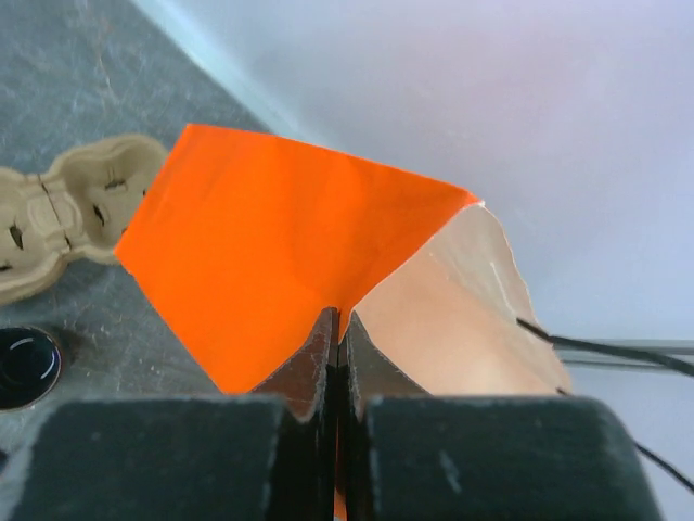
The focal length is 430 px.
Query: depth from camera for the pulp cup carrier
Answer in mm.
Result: I'd estimate 345 mm.
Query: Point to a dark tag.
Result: I can't answer that: there isn't a dark tag in the photo.
